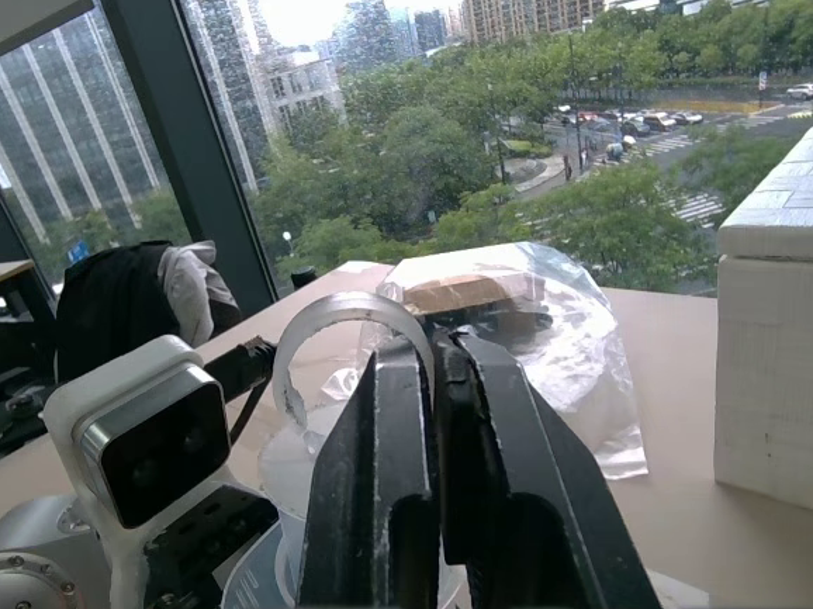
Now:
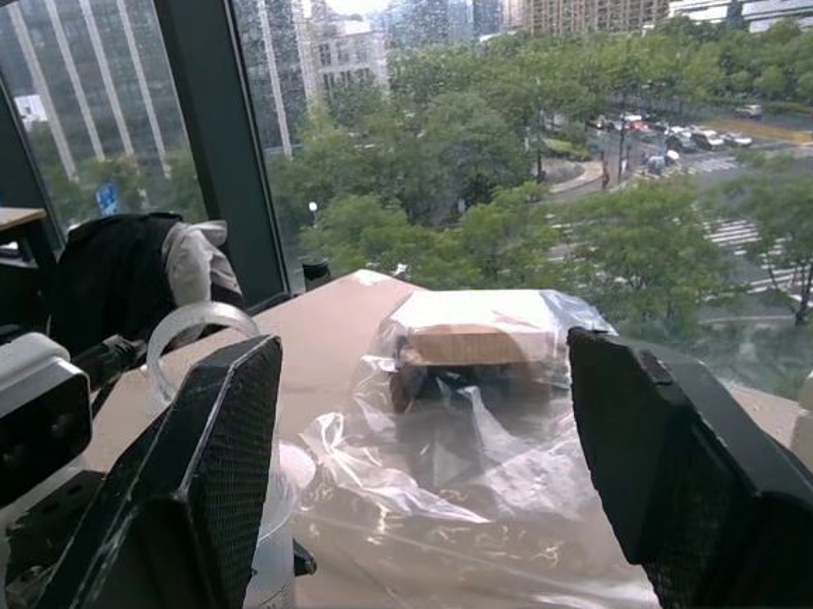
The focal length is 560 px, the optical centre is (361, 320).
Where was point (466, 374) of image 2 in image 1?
[459, 317]
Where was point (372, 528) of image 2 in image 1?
hidden
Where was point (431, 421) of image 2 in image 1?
hidden
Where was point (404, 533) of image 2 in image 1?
hidden
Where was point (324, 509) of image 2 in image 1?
hidden
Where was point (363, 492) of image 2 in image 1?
hidden
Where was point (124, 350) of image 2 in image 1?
moved
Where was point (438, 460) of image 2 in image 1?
hidden
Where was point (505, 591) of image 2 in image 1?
hidden
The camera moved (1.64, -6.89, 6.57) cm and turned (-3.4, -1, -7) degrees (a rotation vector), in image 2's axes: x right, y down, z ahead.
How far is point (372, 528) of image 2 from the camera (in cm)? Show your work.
In image 1: hidden, so can't triangulate
Depth ≈ 37.2 cm
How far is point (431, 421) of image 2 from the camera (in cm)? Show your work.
In image 1: hidden, so can't triangulate
Depth ≈ 41.9 cm
